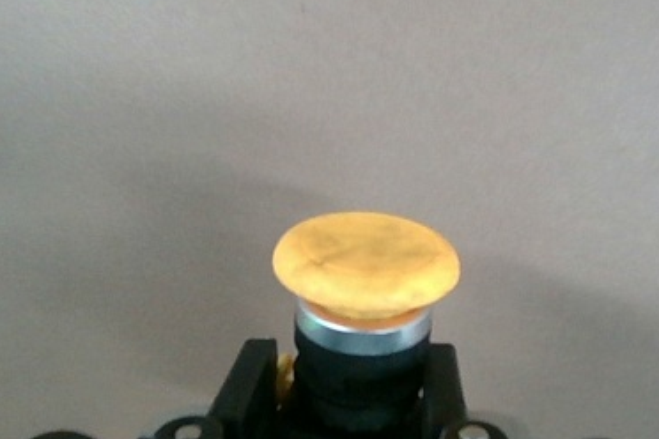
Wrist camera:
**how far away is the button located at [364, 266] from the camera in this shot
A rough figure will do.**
6 inches

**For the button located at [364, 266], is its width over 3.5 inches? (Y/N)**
N

